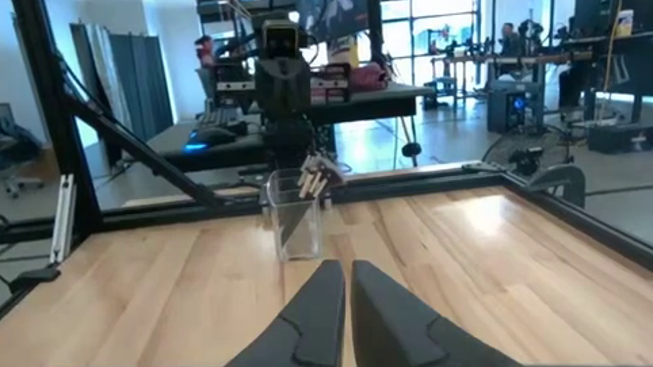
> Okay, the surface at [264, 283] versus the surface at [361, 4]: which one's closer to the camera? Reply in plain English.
Pretty sure it's the surface at [264, 283].
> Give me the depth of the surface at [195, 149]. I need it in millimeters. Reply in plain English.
1046 millimeters, roughly.
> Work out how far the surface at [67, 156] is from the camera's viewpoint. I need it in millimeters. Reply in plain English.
The depth is 691 millimeters.
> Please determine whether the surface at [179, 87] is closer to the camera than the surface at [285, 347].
no
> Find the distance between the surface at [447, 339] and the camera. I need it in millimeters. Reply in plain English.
It's about 67 millimeters away.
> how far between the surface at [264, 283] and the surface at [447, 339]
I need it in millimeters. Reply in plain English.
Around 466 millimeters, point to point.
